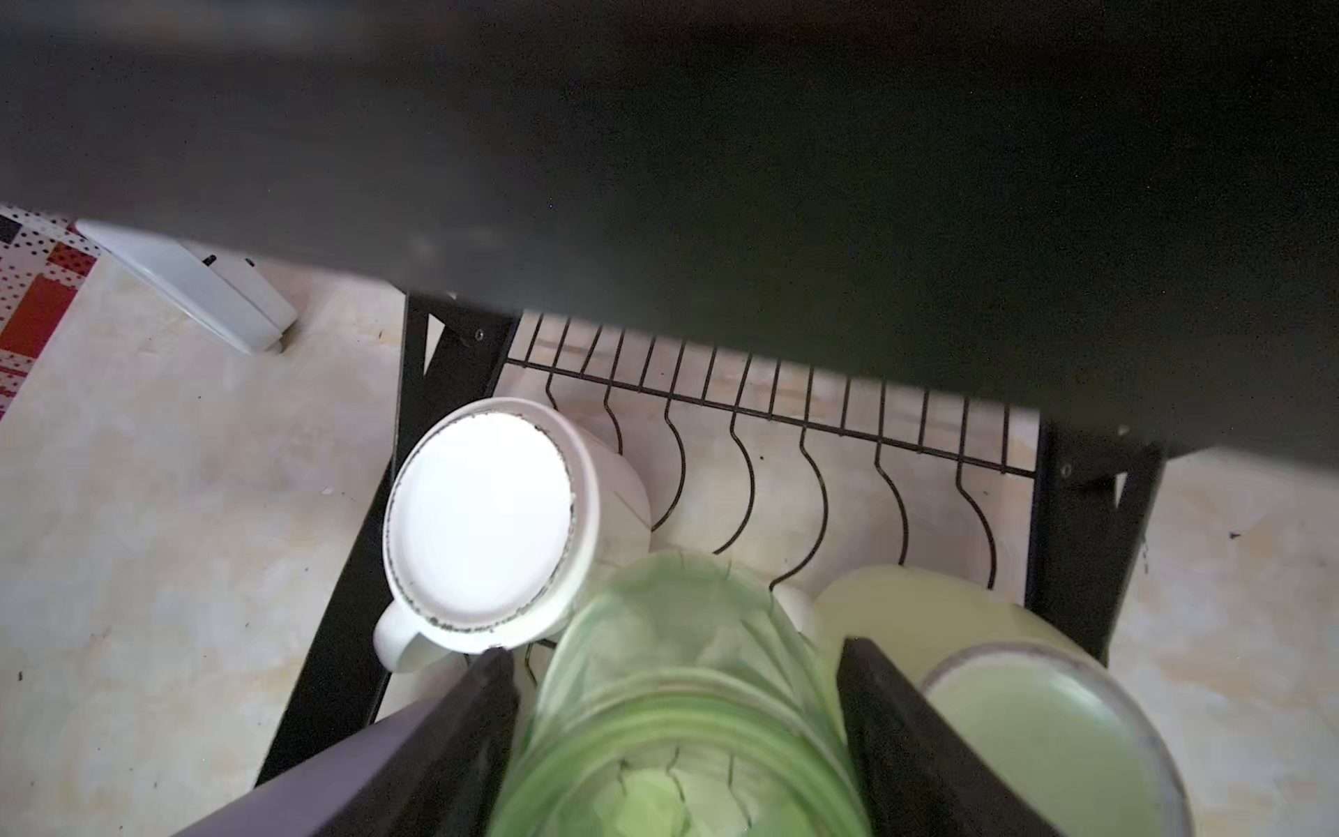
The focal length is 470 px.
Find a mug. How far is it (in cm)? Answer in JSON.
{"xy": [518, 510], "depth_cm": 15.8}
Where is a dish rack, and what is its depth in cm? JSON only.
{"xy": [1062, 579], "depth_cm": 17.9}
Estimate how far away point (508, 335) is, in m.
0.27
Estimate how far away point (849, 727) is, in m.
0.07
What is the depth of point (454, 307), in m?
0.22
